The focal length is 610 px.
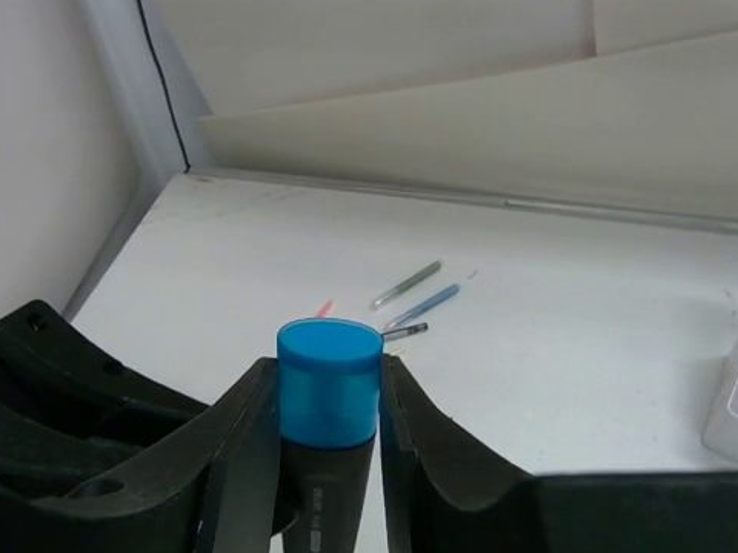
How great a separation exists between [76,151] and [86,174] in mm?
45

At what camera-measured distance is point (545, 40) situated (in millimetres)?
773

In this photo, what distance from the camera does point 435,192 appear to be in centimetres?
96.8

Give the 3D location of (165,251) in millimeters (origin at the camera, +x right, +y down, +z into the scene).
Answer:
(-298, -37, 880)

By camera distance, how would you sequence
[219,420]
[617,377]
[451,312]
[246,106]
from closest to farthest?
[219,420] → [617,377] → [451,312] → [246,106]

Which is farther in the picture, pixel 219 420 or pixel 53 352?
pixel 53 352

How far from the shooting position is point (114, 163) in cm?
99.3

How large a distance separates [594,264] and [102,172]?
75.8 centimetres

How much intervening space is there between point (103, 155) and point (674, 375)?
875mm

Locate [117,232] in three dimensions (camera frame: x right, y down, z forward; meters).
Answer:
(-0.421, -0.073, 1.005)

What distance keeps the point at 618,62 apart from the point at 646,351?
0.358 metres

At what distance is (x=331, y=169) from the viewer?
1.009 m

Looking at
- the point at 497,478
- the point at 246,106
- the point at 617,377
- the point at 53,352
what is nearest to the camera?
the point at 497,478

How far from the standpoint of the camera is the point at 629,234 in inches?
34.32

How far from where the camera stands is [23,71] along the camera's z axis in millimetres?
768

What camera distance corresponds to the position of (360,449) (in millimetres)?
167

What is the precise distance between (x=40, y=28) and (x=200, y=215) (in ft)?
1.067

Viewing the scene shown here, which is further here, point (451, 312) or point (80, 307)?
point (80, 307)

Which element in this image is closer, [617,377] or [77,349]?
[77,349]

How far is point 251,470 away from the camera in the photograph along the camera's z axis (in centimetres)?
10.1

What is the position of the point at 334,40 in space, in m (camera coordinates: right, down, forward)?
(-0.048, -0.325, 0.841)

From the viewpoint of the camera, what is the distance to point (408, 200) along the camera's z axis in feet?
3.087
